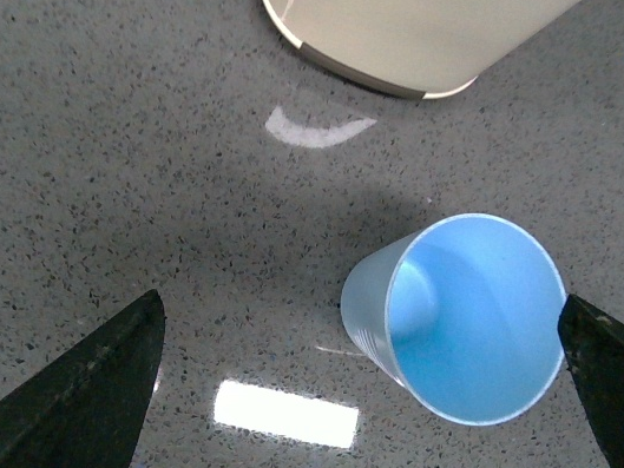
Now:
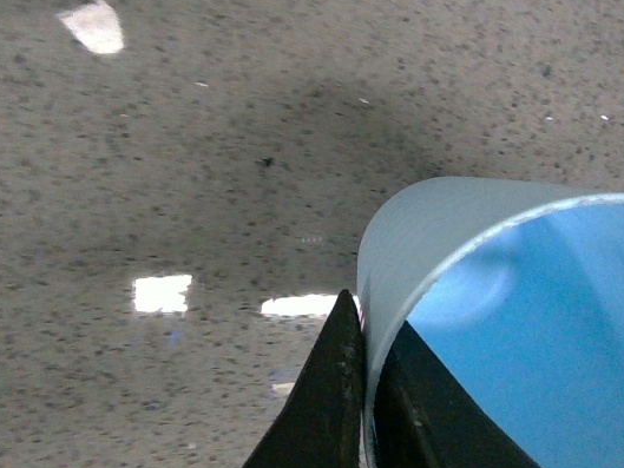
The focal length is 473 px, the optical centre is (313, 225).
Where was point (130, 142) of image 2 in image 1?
[444, 203]
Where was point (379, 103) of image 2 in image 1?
[576, 212]
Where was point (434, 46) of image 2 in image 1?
[607, 186]
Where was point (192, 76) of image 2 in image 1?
[481, 173]
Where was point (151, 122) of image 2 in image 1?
[457, 194]
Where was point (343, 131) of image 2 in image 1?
[556, 224]
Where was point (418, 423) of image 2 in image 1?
on the gripper
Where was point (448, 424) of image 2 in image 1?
on the gripper
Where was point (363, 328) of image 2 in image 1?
on the gripper
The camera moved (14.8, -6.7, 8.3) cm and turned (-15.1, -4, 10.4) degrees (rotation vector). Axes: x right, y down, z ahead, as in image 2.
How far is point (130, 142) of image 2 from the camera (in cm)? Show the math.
In image 1: (444, 203)
Lens distortion: small
With the camera's turn undone = (444, 203) rotated by (15.1, 4, -10.4) degrees = (470, 43)
Parallax in x = 470 - 130 = 340 px
Pixels from centre = 470 - 313 = 157 px
Depth = (focal length * move right - pixels from centre * move ahead) / parallax = (473 * 14.8 - 157 * 8.3) / 340 = (7000.4 - 1303.1) / 340 = 5697.3 / 340 = 16.8 cm
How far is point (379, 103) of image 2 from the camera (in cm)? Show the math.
In image 1: (576, 212)
Lens distortion: small
With the camera's turn undone = (576, 212) rotated by (15.1, 4, -10.4) degrees = (619, 24)
Parallax in x = 619 - 379 = 240 px
Pixels from centre = 619 - 313 = 306 px
Depth = (focal length * move right - pixels from centre * move ahead) / parallax = (473 * 14.8 - 306 * 8.3) / 240 = (7000.4 - 2539.8) / 240 = 4460.6 / 240 = 18.6 cm
